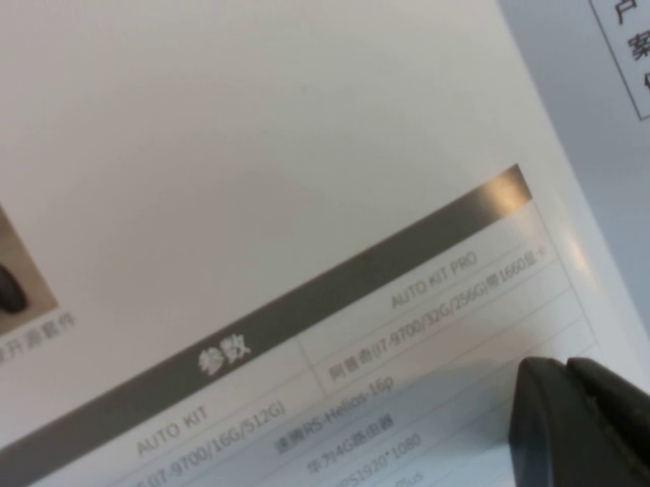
1. Guess how far the spot at (187, 26) is from the lens. Measure in millimeters. No need to be exact. Tell me briefly.
Close to 103 mm.
2. Give me the direct distance from the spot at (562, 334) to the spot at (204, 345). Measure in millimeters. No need to be exact. Tell me briefly.
~69 mm
3. Checking: how far is the spot at (187, 26) from the spot at (278, 361), in millimeters? No need to be exact. Tell me briefly.
Approximately 59 mm.
4. I'd like to know the distance between the spot at (495, 150) and the spot at (137, 465). Measure in millimeters. No need to be exact. Answer in a sentence.
It's about 85 mm.
5. Check whether the distance from the camera to the spot at (562, 334) is below 50 mm.
no
6. How far does the spot at (278, 361) lie from the point of view of this shot, in millimeters? No need to be exact. Tell me briefly.
Around 106 mm.
